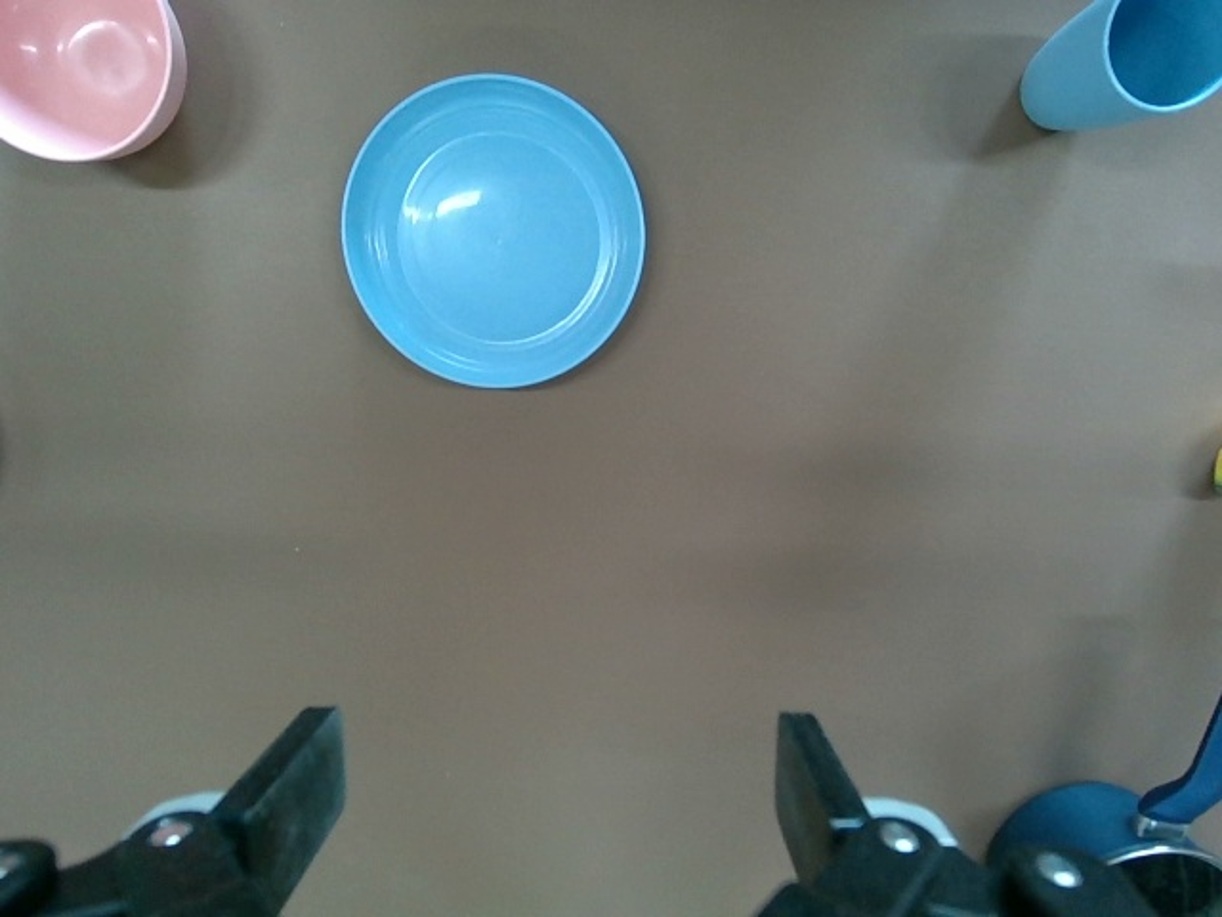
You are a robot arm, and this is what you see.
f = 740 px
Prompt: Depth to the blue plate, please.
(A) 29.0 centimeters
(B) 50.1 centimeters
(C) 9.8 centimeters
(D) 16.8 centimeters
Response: (B)

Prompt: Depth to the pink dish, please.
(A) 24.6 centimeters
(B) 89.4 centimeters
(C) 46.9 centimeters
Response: (C)

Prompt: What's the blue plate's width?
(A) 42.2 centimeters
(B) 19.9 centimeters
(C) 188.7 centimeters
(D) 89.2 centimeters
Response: (B)

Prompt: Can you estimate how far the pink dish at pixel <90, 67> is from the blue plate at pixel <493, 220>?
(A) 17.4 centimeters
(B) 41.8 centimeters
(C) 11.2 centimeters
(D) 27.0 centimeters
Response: (D)

